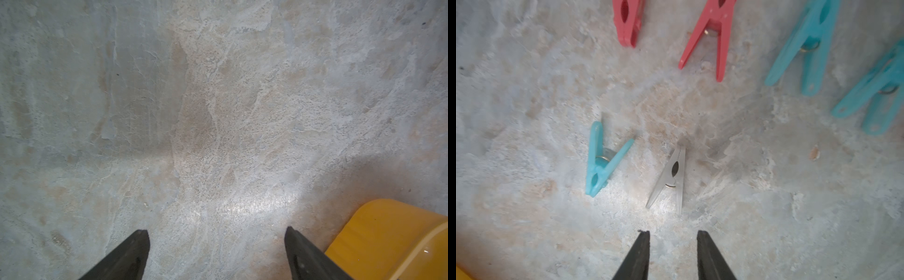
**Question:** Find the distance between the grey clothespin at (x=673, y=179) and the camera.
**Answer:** Approximately 5.2 inches

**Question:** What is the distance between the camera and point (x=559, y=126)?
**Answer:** Approximately 5.0 inches

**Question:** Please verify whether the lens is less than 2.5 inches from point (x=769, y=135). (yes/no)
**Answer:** No

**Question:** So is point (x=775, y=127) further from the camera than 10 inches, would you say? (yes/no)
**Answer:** No

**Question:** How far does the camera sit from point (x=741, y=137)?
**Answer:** Approximately 4.7 inches

